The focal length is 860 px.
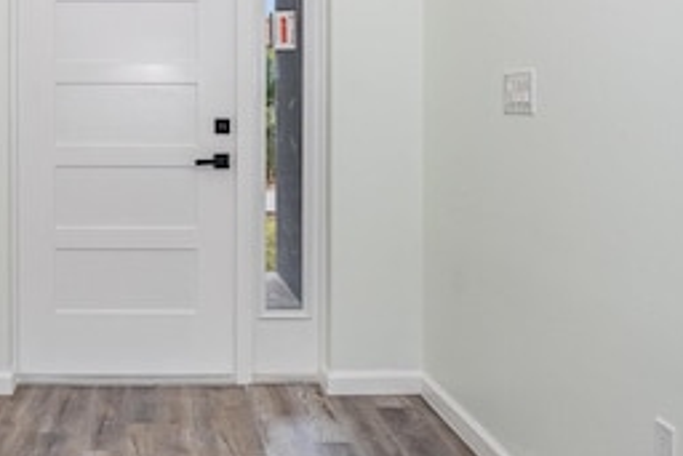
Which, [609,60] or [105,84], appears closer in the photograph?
[609,60]

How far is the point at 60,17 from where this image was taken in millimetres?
3147

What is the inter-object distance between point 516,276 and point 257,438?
3.25ft

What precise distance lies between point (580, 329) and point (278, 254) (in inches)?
56.6

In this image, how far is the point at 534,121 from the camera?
252cm

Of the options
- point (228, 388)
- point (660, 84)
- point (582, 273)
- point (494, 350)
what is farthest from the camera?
point (228, 388)

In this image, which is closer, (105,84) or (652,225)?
(652,225)

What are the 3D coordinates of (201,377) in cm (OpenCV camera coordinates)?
(-57, 59, 345)

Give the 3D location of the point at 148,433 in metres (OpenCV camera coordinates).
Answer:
(-0.66, 0.69, 2.92)

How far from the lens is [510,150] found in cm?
268

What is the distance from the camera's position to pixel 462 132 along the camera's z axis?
3.04 m

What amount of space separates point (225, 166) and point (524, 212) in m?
1.23

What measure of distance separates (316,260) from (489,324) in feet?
2.77

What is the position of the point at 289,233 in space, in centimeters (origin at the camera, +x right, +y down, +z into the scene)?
(-22, 2, 351)

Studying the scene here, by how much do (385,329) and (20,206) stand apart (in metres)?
1.49

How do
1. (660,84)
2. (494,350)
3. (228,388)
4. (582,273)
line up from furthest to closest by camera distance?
(228,388), (494,350), (582,273), (660,84)

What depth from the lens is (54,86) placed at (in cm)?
318

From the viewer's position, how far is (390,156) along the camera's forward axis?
340 cm

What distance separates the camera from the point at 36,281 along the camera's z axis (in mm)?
3270

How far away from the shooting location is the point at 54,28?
3.15 m

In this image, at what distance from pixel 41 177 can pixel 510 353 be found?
178cm

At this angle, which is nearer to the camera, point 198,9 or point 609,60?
point 609,60

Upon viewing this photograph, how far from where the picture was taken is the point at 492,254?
285cm
